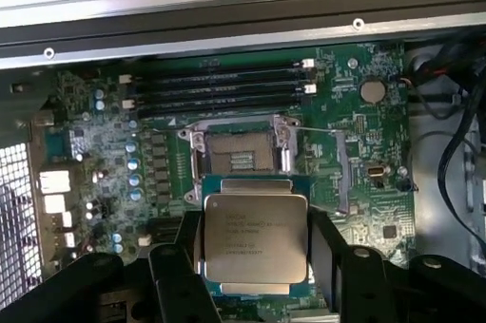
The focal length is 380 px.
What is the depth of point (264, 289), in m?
0.138
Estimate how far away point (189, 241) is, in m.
0.117
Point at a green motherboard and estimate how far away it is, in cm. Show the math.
Location: (136, 114)
Endpoints: (84, 171), (407, 152)
Size in pixels = √((407 − 84)² + (171 − 152)²) = 324 px
Real size ≈ 27.7 cm
Depth = focal length × real size / size in pixels = 380 × 27.7 / 324 = 32.5 cm
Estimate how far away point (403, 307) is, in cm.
9.3
